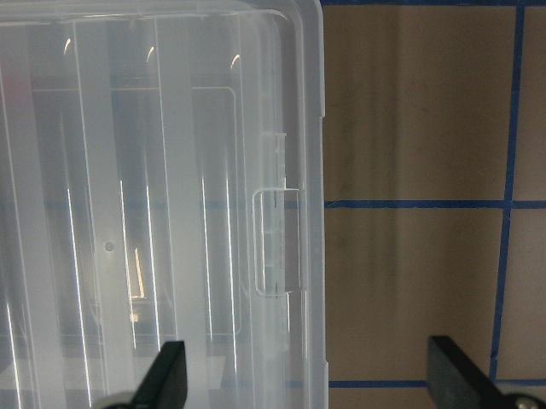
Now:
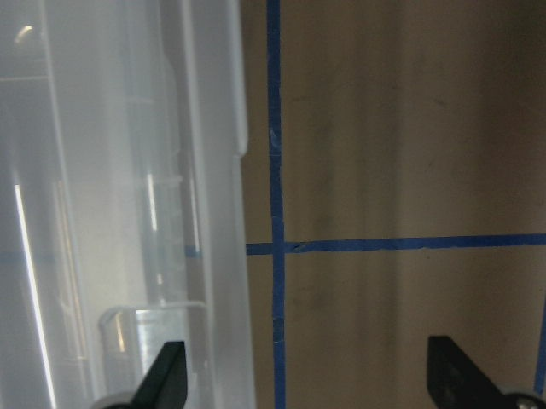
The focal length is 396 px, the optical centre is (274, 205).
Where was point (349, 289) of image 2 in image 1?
[363, 235]
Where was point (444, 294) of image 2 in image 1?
[429, 240]
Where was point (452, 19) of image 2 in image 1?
[432, 57]
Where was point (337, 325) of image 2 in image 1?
[355, 261]
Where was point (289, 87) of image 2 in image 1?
[327, 98]
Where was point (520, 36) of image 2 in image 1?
[477, 68]
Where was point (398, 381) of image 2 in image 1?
[397, 303]
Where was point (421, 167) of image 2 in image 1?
[412, 152]
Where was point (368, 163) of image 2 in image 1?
[377, 148]
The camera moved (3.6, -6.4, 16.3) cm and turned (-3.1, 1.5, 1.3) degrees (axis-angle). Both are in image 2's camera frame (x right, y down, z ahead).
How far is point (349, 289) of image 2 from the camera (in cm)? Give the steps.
Match in image 1: (363, 235)
Lens distortion: small
Without the rotation = (363, 235) rotated by (3.1, -1.5, -1.3) degrees = (352, 212)
Disparity in y = 212 - 289 = -77 px
Pixels from centre = 212 - 205 = 7 px
Depth = (focal length * move down - pixels from centre * move ahead) / disparity = (396 * (-6.4) - 7 * 16.3) / (-77) = (-2534.4 - 114.1) / (-77) = -2648.5 / (-77) = 34.4 cm
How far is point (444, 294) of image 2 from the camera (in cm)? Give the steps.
Match in image 1: (429, 240)
Lens distortion: small
Without the rotation = (429, 240) rotated by (3.1, -1.5, -1.3) degrees = (417, 215)
Disparity in y = 215 - 294 = -79 px
Pixels from centre = 215 - 205 = 10 px
Depth = (focal length * move down - pixels from centre * move ahead) / disparity = (396 * (-6.4) - 10 * 16.3) / (-79) = (-2534.4 - 163) / (-79) = -2697.4 / (-79) = 34.1 cm
